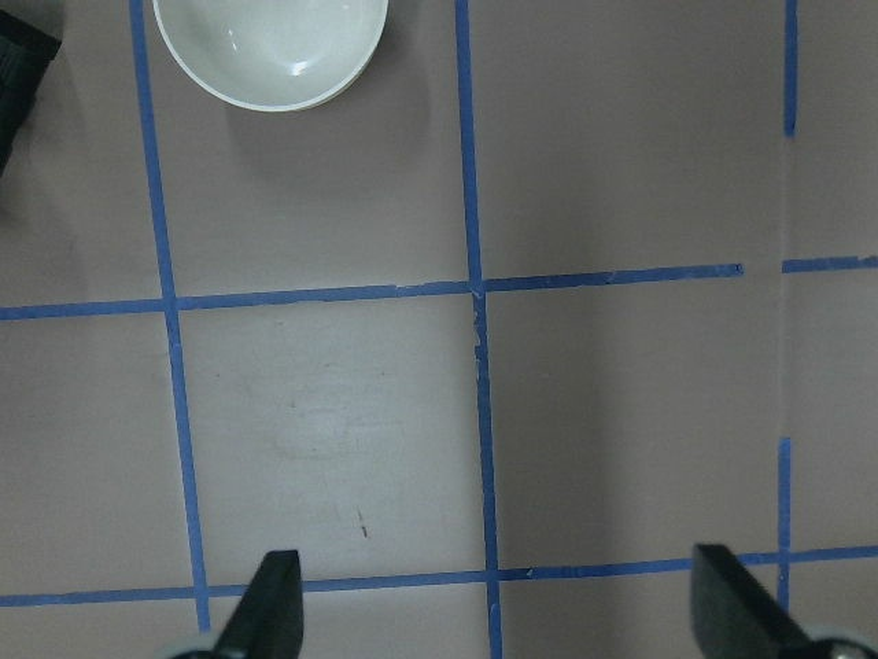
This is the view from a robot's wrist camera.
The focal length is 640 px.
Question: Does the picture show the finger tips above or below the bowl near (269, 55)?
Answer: Below

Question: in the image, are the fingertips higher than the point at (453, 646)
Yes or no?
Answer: Yes

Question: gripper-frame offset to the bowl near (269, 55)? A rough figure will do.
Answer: Left: 14 centimeters, then up: 23 centimeters, then forward: 34 centimeters

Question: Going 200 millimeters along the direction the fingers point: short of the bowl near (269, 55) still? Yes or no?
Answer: Yes

